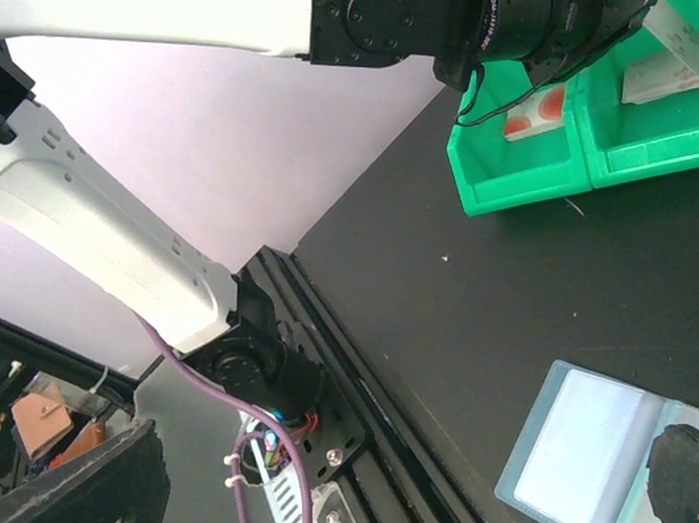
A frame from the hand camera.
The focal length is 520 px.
1. How far is the black frame rail @ (373, 390) in front of your fingers, counting only the direction they point, in cm? Tell me briefly.
The black frame rail @ (373, 390): 32 centimetres.
2. Camera view: the black frame rail @ (373, 390) left or right of the gripper? Tell me briefly.
Left for the black frame rail @ (373, 390).
